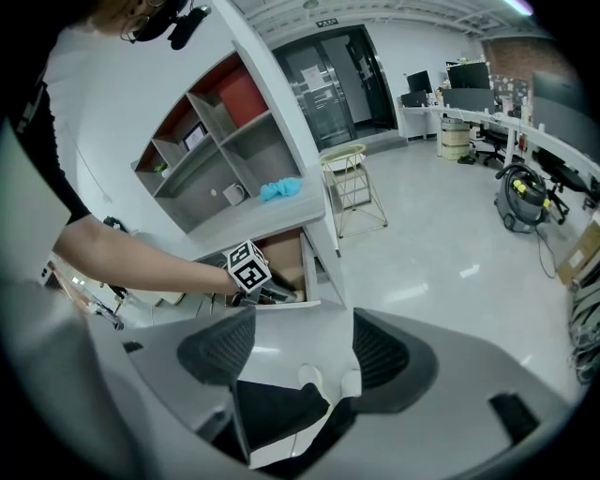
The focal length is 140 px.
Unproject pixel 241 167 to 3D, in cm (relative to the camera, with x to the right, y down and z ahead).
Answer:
(-29.2, -33.3, 58.7)

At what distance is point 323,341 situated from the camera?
732mm

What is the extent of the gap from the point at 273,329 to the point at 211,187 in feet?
3.368

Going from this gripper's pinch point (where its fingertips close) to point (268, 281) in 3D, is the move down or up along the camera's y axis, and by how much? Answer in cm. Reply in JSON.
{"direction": "down", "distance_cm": 3.9}

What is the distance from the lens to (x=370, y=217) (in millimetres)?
1263

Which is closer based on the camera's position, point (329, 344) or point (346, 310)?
point (329, 344)

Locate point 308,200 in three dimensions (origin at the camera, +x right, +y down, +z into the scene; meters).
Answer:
(0.013, -0.105, 0.374)

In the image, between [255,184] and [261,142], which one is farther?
[255,184]

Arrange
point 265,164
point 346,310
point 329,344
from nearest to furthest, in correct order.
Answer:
point 265,164 → point 329,344 → point 346,310

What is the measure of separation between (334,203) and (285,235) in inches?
51.10

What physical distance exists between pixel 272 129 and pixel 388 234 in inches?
42.63

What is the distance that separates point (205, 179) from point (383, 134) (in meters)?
3.376

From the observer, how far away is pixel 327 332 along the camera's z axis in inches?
30.07

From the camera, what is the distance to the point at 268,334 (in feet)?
2.914

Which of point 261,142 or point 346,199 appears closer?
point 261,142

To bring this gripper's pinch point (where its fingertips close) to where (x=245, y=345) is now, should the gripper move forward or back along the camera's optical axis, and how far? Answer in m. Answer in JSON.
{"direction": "back", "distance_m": 0.032}

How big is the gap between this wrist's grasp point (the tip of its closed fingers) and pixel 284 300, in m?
0.224

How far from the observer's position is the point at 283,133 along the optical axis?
17.59 inches

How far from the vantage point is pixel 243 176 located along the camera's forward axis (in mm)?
584

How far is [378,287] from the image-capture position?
0.824 m

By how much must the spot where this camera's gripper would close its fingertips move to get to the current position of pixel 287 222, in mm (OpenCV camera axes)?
(-33, -92, 229)

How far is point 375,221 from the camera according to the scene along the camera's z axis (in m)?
1.210

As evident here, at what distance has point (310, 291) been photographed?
35.6 centimetres

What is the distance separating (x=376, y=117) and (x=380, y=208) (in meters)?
2.877

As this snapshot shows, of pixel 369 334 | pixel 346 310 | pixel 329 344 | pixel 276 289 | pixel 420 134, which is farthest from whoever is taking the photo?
pixel 420 134

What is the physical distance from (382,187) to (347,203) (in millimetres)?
542

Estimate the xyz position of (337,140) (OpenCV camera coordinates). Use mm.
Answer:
(737, -2227, 2780)
